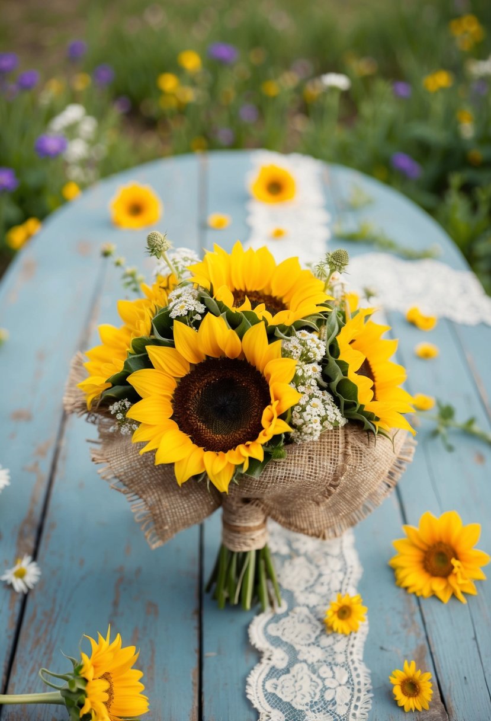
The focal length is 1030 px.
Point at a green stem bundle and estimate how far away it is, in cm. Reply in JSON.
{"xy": [244, 579], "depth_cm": 99.2}
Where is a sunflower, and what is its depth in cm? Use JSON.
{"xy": [213, 399], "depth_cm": 86.4}
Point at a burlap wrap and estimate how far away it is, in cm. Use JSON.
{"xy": [277, 495], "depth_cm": 91.0}
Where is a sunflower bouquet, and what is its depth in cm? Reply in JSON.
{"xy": [244, 405], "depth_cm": 85.9}
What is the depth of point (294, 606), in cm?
100.3
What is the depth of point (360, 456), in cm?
89.2
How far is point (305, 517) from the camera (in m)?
0.98
